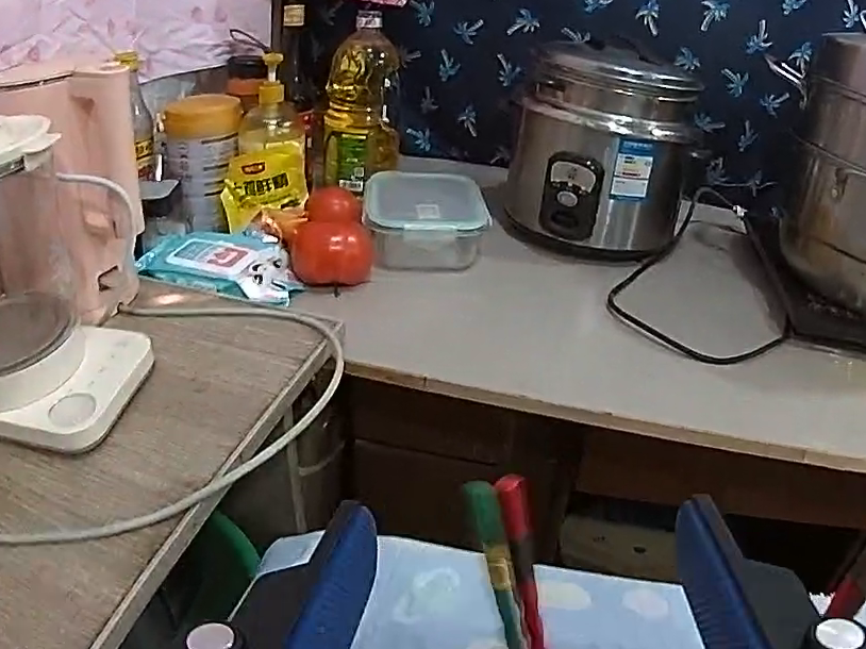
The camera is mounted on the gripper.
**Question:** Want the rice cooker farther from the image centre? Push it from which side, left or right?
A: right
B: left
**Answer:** B

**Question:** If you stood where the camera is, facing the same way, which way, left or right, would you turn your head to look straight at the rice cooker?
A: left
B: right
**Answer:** B

